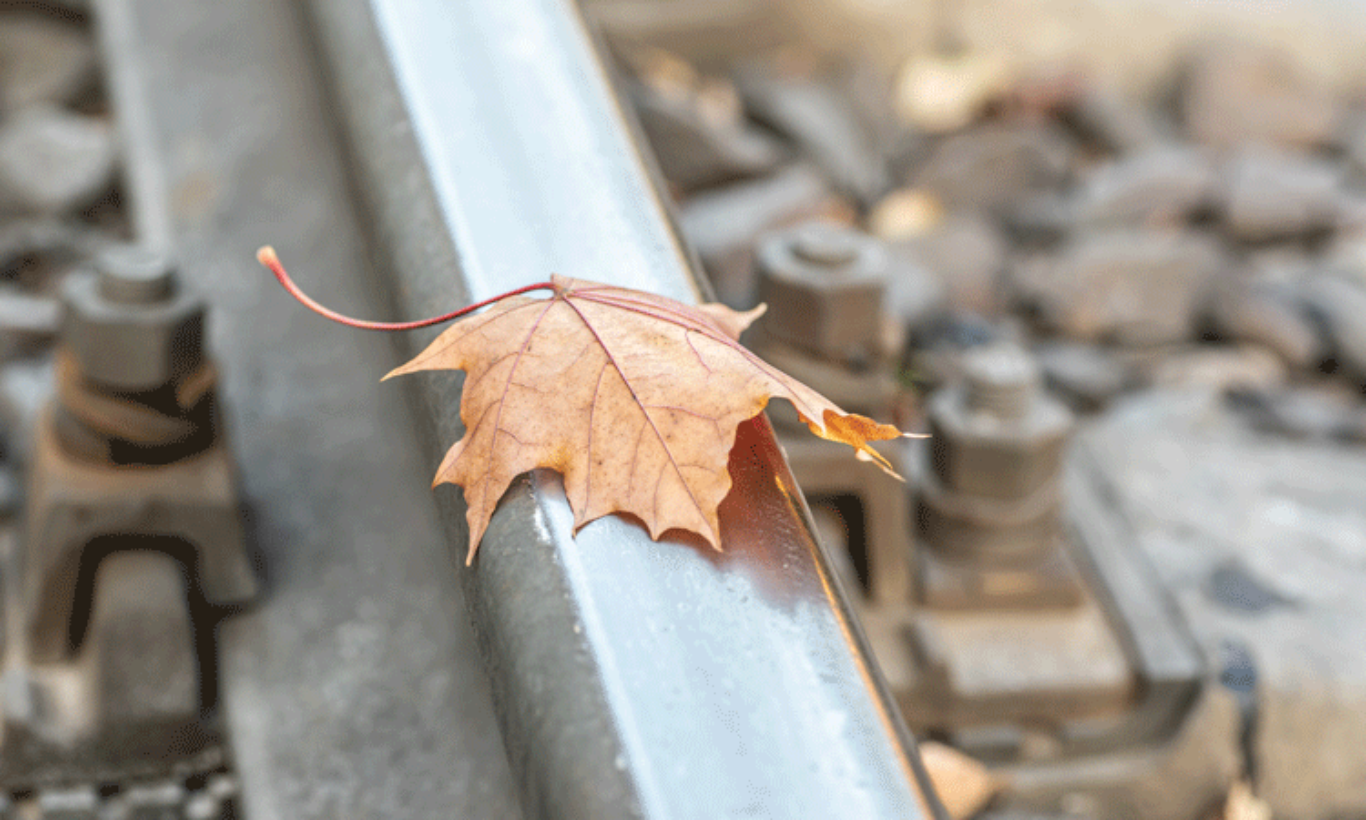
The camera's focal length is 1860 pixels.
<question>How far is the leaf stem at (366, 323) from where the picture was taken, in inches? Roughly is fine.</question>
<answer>19 inches</answer>
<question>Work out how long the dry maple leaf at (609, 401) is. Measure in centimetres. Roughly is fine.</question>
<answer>16 centimetres</answer>
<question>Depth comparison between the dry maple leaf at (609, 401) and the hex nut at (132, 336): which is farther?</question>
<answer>the hex nut</answer>
